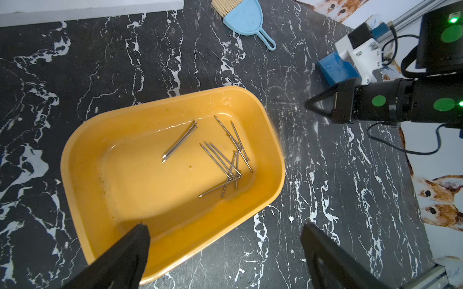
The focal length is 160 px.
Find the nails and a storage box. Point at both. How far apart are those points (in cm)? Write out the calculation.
Nails: pixel (230, 181), depth ≈ 26.2 cm
Storage box: pixel (140, 180), depth ≈ 22.0 cm
Offset in the image plane ≈ 12.4 cm
Depth offset = 26.2 − 22.0 = 4.2 cm
Distance = √(offset in the image plane² + depth offset²) = √(12.4² + 4.2²) = 13.1 cm
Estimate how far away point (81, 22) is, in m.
0.234
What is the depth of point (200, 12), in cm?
31.7
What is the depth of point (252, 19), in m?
0.361
